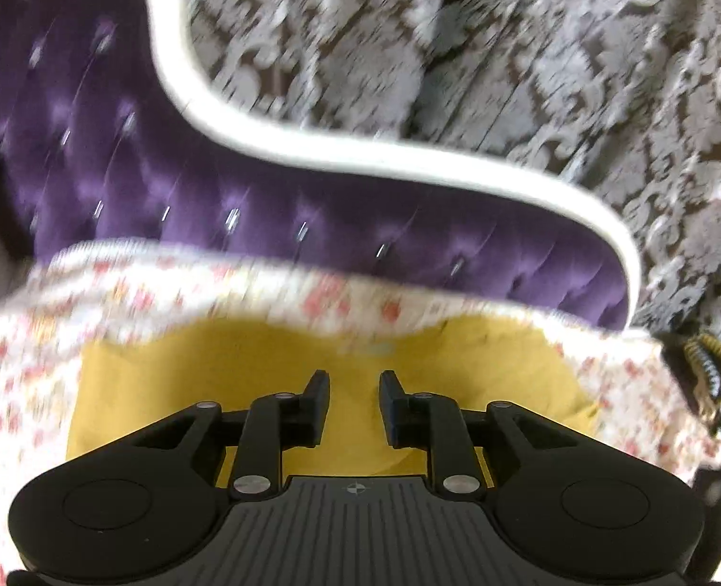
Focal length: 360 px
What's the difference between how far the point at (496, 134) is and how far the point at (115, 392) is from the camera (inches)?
8.0
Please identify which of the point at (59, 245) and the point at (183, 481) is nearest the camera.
point at (183, 481)
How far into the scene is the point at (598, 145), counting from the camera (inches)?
17.8
